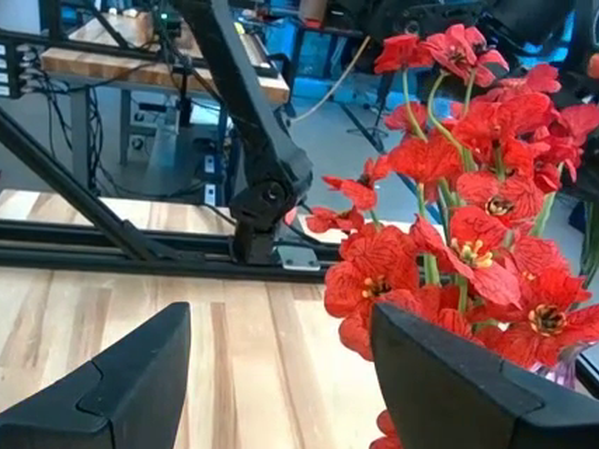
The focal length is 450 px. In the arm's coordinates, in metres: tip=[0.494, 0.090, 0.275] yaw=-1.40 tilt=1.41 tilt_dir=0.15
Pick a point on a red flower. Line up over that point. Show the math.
Red flower: at (406, 55)
Going straight down, the gripper lands: below the image
Offset right in the image ≈ 0.066 m
Offset up in the image ≈ 0.170 m
Image right, in the arm's axes = (cos(yaw), sin(yaw)) = (cos(-1.40), sin(-1.40)) = (0.170, -0.985)
Image up, in the arm's axes = (-sin(yaw), cos(yaw)) = (0.985, 0.170)
Move = offset right * image right + offset up * image up = 0.066 * (0.170, -0.985) + 0.170 * (0.985, 0.170) = (0.179, -0.036) m
Target = tip + move = (0.494, 0.090) + (0.179, -0.036) = (0.673, 0.054) m
Distance to move = sqrt(0.179^2 + (-0.036)^2) = 0.183 m
Lined up before the move (within 0.02 m)? 0.183 >= 0.02, so no
